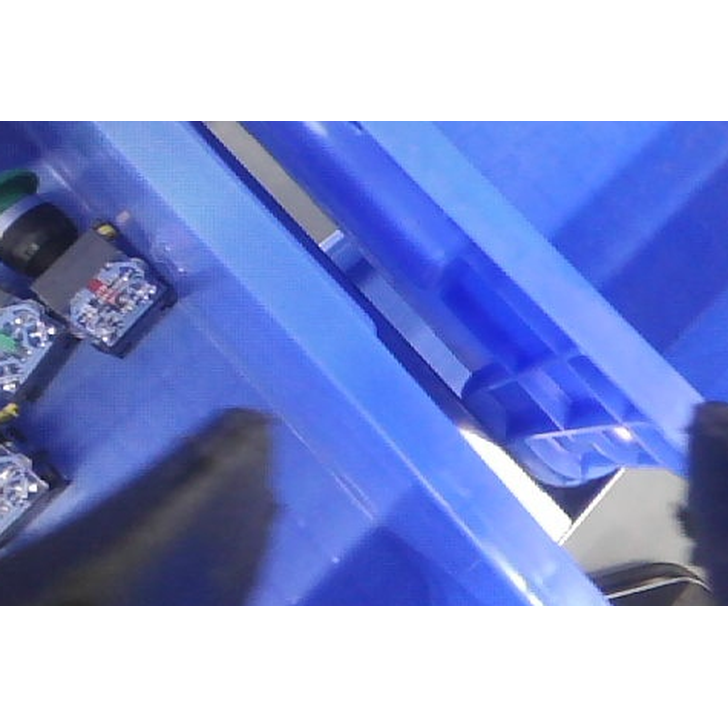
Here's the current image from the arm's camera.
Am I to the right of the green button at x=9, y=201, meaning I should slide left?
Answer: Yep
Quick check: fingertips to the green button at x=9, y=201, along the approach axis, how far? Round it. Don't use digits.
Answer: Twenty centimetres
